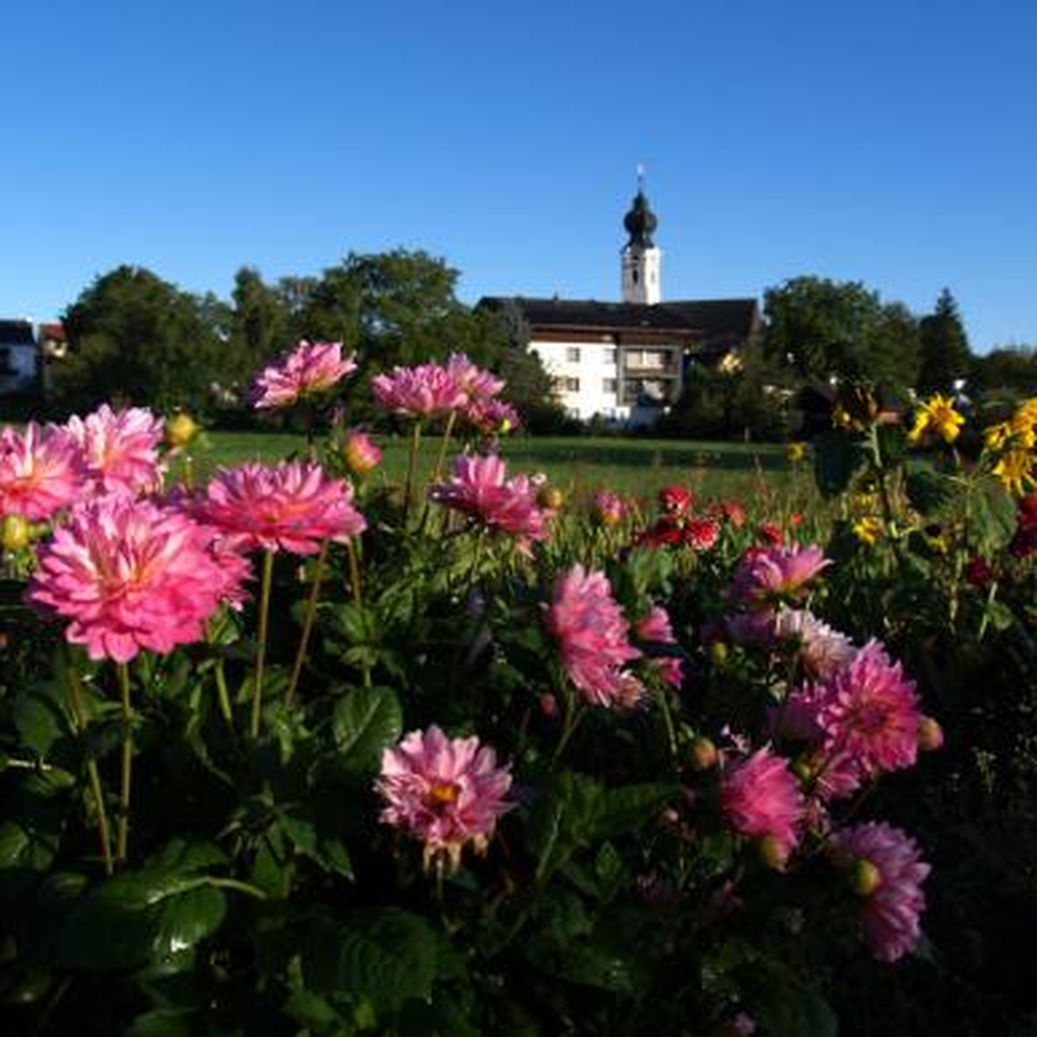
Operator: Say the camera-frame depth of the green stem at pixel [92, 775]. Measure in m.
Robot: 1.69
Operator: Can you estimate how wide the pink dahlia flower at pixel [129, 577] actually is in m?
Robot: 0.17
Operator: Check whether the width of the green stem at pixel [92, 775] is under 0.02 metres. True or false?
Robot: True.
